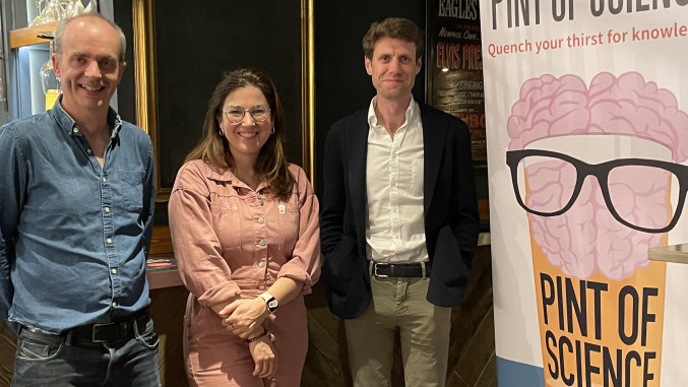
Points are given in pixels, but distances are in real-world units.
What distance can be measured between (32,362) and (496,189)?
5.12ft

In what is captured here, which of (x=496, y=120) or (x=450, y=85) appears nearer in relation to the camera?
(x=496, y=120)

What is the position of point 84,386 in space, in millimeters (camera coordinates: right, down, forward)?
(-688, 513, 2123)

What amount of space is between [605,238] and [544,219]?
0.22 metres

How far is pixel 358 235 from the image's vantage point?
281cm

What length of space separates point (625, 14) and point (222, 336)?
5.09 feet

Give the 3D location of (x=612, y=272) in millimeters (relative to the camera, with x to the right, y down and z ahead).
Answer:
(826, 244, 2448)

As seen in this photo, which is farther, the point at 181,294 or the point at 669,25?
the point at 181,294

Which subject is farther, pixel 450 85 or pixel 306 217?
pixel 450 85

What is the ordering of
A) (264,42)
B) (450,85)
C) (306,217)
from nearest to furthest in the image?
(306,217) < (264,42) < (450,85)

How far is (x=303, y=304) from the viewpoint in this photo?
263 centimetres

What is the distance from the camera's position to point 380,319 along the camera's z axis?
2822mm

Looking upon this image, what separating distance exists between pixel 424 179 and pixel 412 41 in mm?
478

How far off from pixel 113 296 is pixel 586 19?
5.30ft

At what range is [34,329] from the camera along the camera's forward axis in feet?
6.79

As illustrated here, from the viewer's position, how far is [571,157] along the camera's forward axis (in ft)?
8.23

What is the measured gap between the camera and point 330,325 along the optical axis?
128 inches

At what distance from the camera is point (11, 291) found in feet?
7.08

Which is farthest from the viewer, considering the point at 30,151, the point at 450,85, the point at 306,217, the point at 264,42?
the point at 450,85

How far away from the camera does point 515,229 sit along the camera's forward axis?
8.83 ft

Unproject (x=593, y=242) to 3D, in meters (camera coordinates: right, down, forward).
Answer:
(0.78, 0.15, 2.48)

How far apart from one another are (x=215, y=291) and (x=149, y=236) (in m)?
0.26

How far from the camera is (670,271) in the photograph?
2334 mm
